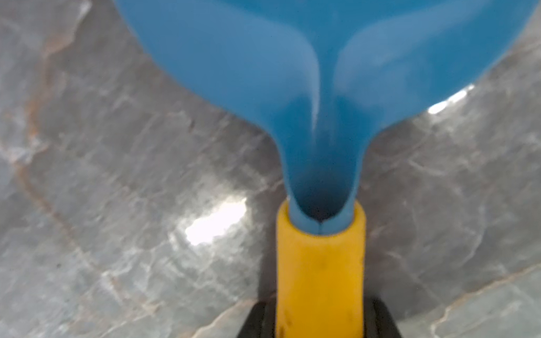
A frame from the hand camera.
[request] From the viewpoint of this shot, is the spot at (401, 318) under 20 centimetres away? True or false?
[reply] true
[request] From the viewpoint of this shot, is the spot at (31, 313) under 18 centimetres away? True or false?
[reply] true
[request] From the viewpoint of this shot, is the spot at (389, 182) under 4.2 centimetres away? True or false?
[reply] false
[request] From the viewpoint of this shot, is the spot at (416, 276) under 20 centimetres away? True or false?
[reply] true
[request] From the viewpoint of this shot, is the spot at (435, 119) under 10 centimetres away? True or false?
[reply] true
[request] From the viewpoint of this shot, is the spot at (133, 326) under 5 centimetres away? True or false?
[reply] false
